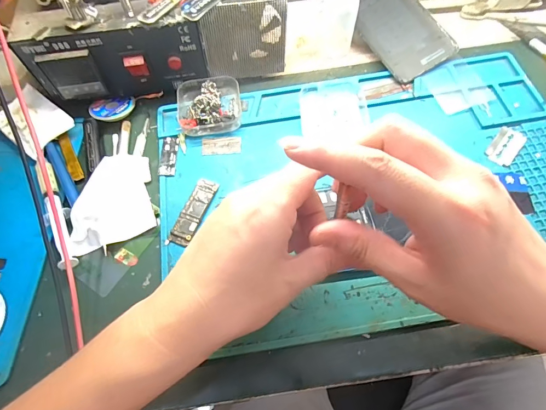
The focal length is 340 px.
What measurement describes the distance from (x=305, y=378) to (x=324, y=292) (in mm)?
63

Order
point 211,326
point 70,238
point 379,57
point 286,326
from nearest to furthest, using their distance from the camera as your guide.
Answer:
point 211,326
point 286,326
point 70,238
point 379,57

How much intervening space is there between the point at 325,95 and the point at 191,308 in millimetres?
255

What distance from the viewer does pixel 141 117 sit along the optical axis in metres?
0.352

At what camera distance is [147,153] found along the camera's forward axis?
1.087ft

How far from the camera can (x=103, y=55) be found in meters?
0.307

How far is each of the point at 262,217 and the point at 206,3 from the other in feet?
0.692

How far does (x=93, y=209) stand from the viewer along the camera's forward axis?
0.288 meters

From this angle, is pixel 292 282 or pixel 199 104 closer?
pixel 292 282

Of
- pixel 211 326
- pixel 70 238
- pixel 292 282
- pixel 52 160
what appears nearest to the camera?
pixel 211 326

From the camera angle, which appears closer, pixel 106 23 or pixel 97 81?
pixel 106 23

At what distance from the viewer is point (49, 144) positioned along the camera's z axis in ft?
1.059

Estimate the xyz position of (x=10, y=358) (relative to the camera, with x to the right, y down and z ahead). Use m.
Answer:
(-0.197, 0.115, 0.250)

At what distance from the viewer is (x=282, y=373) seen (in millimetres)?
258

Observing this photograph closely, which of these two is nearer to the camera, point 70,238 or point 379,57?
point 70,238

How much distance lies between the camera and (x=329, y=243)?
0.644ft

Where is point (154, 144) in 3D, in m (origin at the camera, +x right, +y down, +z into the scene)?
(-0.117, -0.060, 0.335)

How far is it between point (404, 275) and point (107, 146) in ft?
0.968

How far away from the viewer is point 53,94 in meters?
0.331

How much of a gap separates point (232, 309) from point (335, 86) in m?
0.267

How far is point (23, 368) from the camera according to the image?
0.815ft

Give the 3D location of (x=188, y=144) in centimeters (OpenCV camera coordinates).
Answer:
(-8.3, -5.9, 33.3)

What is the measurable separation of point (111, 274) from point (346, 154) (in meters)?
0.223
